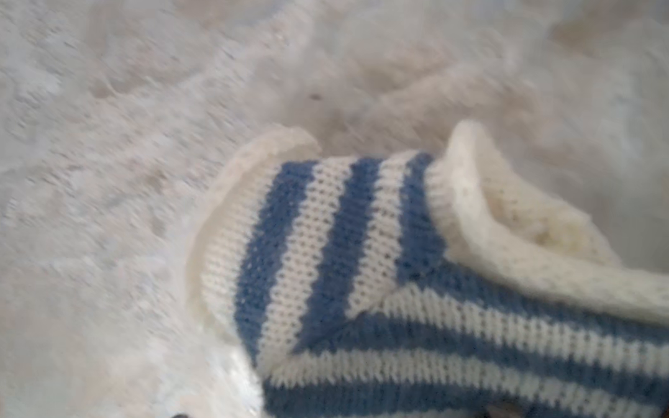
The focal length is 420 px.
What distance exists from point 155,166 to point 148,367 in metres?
0.058

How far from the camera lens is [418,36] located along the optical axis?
0.339 ft

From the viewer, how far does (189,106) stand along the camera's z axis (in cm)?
12.3

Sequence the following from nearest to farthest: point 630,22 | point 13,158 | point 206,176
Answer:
point 630,22, point 206,176, point 13,158

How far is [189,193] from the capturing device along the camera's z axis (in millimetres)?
123

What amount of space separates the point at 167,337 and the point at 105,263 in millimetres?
31

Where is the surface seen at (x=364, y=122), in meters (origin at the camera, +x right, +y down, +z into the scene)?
(0.007, -0.021, 0.108)

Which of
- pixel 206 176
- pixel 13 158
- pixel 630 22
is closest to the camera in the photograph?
pixel 630 22

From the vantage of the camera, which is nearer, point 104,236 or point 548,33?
point 548,33

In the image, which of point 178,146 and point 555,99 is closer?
point 555,99

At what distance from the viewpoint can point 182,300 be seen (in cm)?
12.5

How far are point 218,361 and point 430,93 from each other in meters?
0.090

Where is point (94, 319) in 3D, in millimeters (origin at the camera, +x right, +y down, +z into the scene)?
(-78, 33, 134)

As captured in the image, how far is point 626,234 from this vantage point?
0.301 feet

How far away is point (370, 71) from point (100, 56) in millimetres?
89

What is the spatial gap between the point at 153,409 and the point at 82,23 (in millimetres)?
118

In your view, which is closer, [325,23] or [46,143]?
[325,23]

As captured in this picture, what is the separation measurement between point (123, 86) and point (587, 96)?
0.128 m

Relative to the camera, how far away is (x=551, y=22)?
9.5cm

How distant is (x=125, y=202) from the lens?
0.130 m

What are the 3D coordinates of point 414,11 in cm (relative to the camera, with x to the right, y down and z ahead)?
(2.0, -4.6, 10.4)

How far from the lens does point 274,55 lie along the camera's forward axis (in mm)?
115

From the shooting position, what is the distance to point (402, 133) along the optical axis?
105mm
